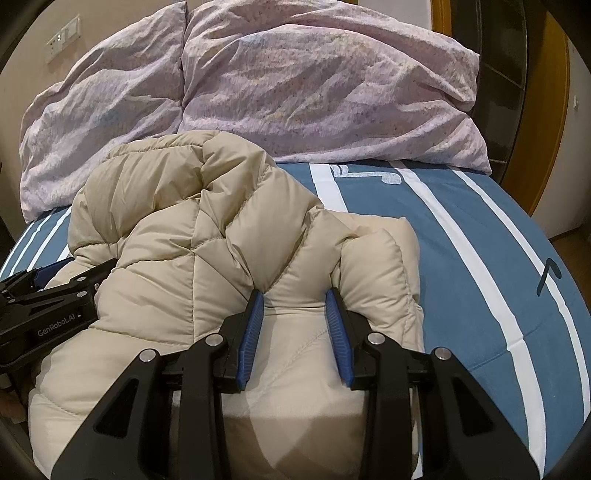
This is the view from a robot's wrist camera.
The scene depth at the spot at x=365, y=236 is 12 centimetres.
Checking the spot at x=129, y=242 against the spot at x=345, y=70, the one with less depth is the spot at x=129, y=242.
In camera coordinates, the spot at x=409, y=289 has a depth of 10 centimetres.
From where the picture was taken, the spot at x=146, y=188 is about 12 centimetres away.
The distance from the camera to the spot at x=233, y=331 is 8 centimetres.
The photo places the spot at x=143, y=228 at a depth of 11 centimetres.
